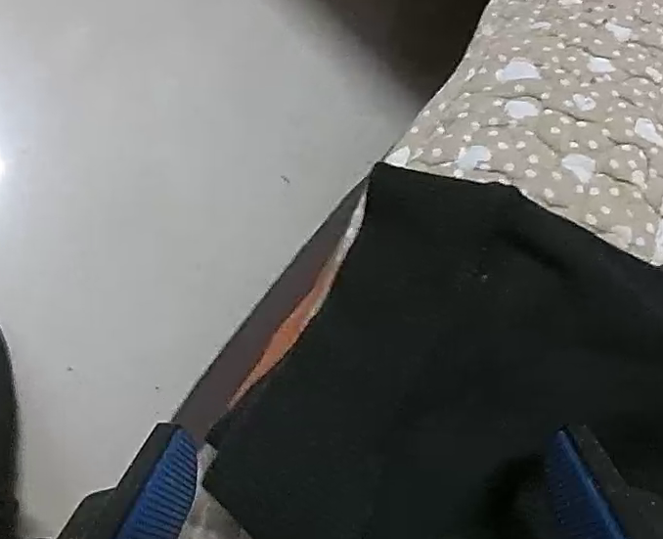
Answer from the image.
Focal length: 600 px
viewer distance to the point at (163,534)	9.4 cm.
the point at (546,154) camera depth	20.2 cm.
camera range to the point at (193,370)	45.8 cm.
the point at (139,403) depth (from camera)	43.5 cm.
